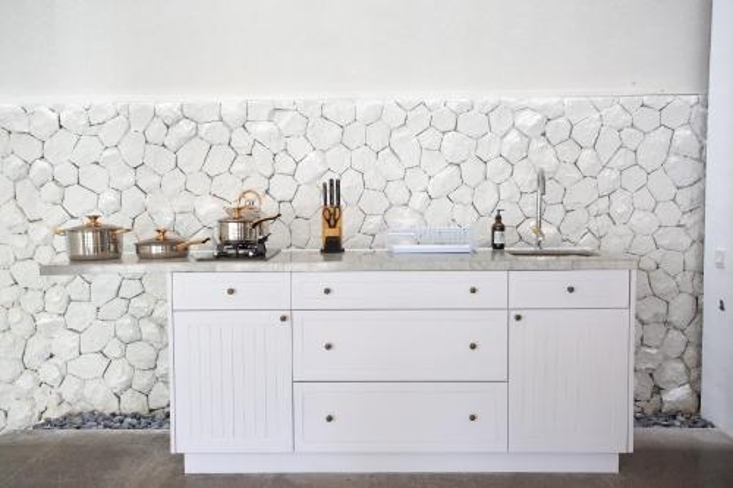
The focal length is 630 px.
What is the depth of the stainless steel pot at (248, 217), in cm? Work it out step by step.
Opposite edges: (220, 218), (278, 218)
Actual size ≈ 28.5 cm
Apparent size = 278 - 220 = 58 px
Distance from the camera = focal length · actual size / apparent size = 630 · 28.5 / 58 = 309.6 cm
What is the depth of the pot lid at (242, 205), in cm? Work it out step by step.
Opposite edges: (225, 210), (261, 210)
Actual size ≈ 19.9 cm
Apparent size = 261 - 225 = 36 px
Distance from the camera = focal length · actual size / apparent size = 630 · 19.9 / 36 = 348.2 cm
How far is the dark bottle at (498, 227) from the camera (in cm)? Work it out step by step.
Opposite edges: (498, 209), (498, 249)
Actual size ≈ 21.7 cm
Apparent size = 249 - 209 = 40 px
Distance from the camera = focal length · actual size / apparent size = 630 · 21.7 / 40 = 341.8 cm
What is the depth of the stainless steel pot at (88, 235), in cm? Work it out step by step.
Opposite edges: (55, 231), (129, 231)
Actual size ≈ 36.1 cm
Apparent size = 129 - 55 = 74 px
Distance from the camera = focal length · actual size / apparent size = 630 · 36.1 / 74 = 307.3 cm
